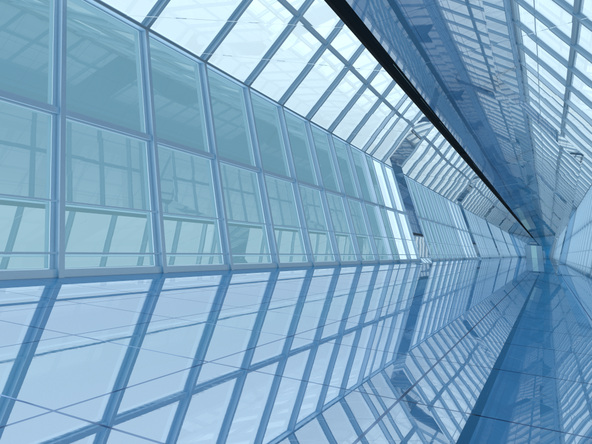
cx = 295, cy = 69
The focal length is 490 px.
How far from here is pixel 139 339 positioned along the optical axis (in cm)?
300

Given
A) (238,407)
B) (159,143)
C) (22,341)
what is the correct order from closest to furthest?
1. (238,407)
2. (22,341)
3. (159,143)

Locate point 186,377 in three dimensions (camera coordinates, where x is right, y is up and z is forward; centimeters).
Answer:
(-51, -143, 227)

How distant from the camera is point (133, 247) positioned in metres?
43.7

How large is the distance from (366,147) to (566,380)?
686 inches

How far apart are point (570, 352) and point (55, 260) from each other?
5.82 metres

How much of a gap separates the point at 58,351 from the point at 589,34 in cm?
856

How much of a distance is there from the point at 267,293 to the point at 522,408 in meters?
4.19

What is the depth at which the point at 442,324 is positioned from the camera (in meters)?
4.37

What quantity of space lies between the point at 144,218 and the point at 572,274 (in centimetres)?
3616

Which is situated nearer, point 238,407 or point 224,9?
point 238,407

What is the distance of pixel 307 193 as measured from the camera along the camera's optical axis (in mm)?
35314

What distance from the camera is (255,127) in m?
12.7

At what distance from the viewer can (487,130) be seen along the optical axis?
13.3 m

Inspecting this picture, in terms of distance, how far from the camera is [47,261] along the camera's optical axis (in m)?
47.0

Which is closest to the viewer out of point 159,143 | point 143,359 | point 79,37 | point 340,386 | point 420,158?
point 340,386

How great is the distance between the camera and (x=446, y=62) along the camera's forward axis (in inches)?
338

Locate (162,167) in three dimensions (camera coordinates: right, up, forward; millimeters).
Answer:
(-12308, -9042, 45209)

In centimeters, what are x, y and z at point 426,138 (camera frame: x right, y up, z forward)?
(387, -204, 1447)

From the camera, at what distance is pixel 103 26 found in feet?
179

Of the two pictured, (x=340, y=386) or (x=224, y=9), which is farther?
(x=224, y=9)

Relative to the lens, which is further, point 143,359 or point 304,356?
point 304,356

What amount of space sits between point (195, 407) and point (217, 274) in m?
6.80
